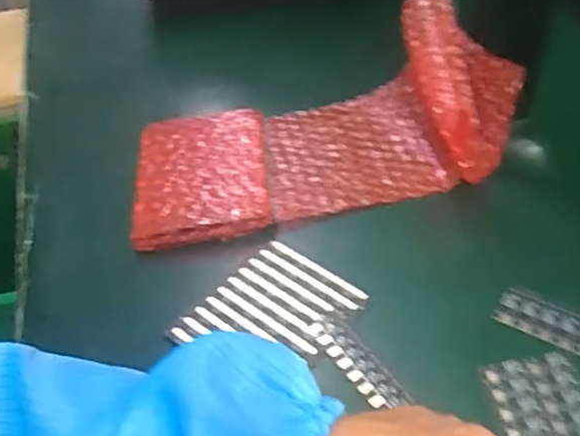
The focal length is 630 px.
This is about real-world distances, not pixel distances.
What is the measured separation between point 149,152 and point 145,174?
0.076 ft

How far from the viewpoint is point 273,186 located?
1.501 feet

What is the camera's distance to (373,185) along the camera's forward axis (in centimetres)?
45.4

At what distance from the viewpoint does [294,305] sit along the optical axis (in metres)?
0.39

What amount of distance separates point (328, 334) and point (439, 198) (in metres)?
0.14

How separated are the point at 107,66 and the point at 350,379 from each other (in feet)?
1.41

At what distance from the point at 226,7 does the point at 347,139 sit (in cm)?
23.9

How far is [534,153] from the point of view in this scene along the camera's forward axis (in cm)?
45.1

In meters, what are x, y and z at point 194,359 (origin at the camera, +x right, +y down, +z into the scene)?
(-0.039, 0.059, 0.258)

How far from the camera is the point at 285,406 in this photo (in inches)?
9.86

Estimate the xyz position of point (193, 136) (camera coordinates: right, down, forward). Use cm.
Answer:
(-7.3, -6.1, 49.2)

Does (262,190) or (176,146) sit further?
(176,146)

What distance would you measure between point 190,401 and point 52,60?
519 mm

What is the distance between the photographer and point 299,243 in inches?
16.96

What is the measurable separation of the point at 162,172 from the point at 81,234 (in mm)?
76

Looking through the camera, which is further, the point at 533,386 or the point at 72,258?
the point at 72,258

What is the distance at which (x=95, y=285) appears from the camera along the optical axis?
1.410 ft

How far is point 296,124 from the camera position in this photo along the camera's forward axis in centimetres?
50.9

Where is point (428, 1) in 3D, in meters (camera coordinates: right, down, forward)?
(0.096, -0.149, 0.448)

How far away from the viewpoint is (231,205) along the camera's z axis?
0.43m

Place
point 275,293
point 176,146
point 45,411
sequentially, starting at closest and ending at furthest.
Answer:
point 45,411
point 275,293
point 176,146

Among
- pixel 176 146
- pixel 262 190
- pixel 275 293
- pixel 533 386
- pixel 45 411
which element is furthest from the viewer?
pixel 176 146
